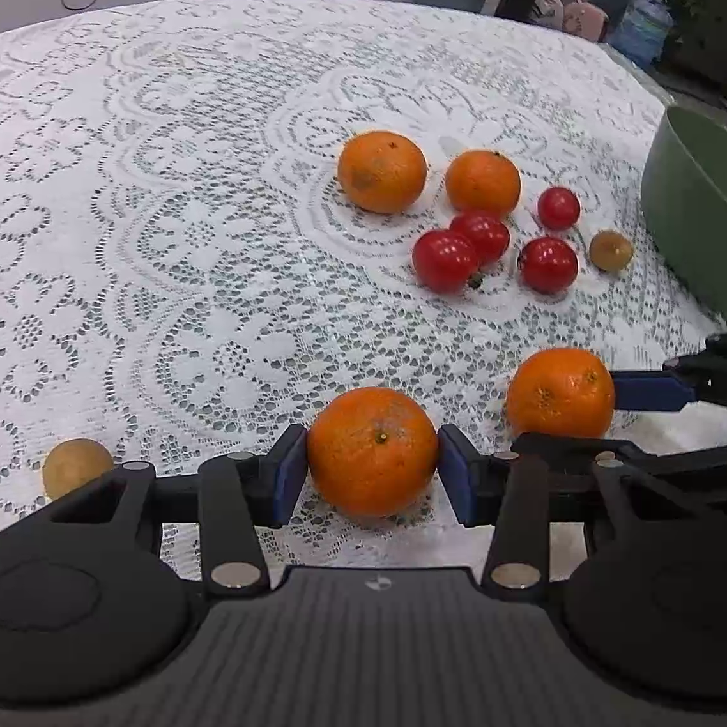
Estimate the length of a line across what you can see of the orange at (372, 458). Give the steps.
Actual size ≈ 4.0 cm
Edges: (372, 388), (372, 516)
Apparent size = 516 - 388 = 128 px
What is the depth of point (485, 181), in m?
0.252
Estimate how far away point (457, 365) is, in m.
0.214
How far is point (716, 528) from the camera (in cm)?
6.0
